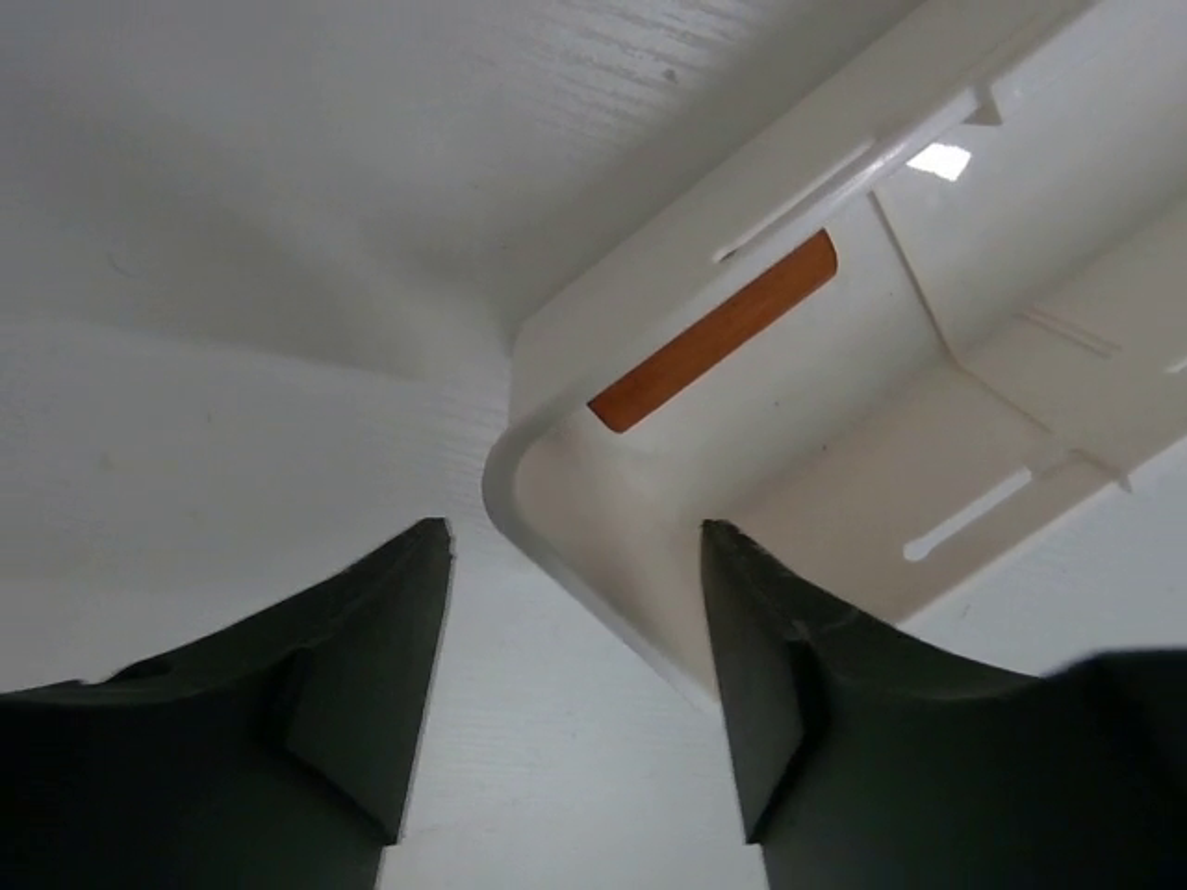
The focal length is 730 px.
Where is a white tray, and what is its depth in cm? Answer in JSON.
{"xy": [978, 375], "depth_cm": 19.0}
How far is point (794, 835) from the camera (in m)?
0.079
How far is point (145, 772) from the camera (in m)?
0.052
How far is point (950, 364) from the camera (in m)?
0.197
